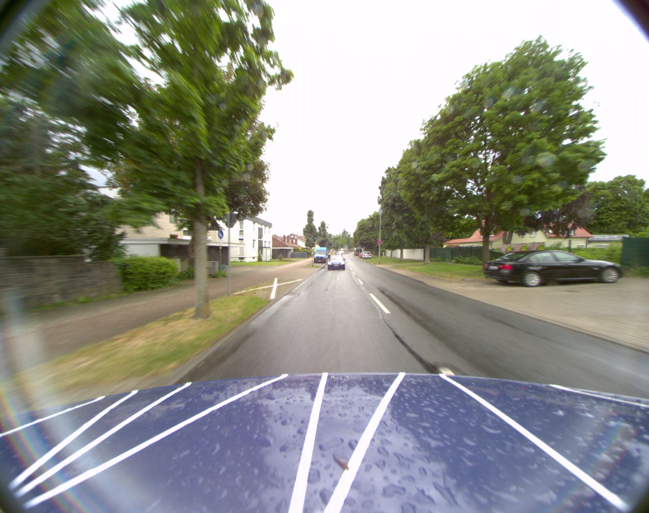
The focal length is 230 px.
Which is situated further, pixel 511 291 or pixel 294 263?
pixel 294 263

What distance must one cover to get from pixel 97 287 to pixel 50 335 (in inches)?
143

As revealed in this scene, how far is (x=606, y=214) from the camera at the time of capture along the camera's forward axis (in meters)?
44.0

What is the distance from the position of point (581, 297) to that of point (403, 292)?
5.80m

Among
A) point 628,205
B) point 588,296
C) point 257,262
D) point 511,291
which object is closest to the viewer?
point 588,296

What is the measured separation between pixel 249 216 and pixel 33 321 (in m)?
10.6

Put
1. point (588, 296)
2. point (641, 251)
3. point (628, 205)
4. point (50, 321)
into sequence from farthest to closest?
point (628, 205)
point (641, 251)
point (588, 296)
point (50, 321)

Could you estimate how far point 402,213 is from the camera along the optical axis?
22.4 meters

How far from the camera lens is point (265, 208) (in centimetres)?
1755

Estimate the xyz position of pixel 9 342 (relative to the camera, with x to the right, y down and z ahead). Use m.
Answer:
(-5.69, 1.50, 4.10)

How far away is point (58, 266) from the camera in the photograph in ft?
20.7

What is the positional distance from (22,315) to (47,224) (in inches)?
106

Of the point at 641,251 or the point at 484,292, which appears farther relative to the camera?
the point at 641,251

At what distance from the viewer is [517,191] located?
977 centimetres

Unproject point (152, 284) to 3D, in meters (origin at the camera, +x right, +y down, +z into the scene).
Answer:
(-6.95, 1.01, 9.14)

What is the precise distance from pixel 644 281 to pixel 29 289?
22259 mm

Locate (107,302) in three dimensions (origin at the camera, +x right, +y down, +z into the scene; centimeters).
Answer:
(-709, 141, 742)

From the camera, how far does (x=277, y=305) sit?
775 centimetres

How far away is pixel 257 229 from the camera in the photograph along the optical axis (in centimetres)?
3732

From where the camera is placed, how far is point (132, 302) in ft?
24.5

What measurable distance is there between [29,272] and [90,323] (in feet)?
7.49

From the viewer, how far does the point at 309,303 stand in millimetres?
8041

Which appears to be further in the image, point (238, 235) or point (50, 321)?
point (238, 235)
